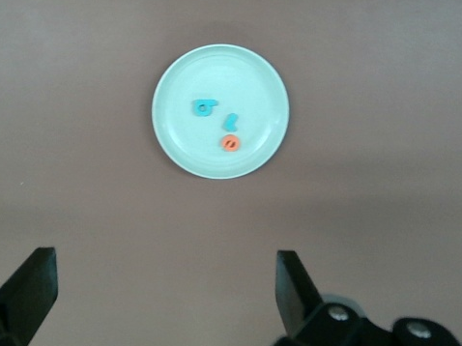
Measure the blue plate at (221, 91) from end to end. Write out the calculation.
Physical span ~ 20.0 cm
Opposite edges: (152, 111), (288, 111)
Span in the image = 288 - 152 = 136 px
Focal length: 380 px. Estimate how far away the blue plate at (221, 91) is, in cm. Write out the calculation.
Depth = focal length * physical span / span in the image = 380 * 20.0 / 136 = 55.9 cm
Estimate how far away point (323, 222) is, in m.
0.58
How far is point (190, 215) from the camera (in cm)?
58.8
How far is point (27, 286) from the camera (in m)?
0.12
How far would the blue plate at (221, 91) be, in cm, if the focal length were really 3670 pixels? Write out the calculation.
Depth = focal length * physical span / span in the image = 3670 * 20.0 / 136 = 539.7 cm
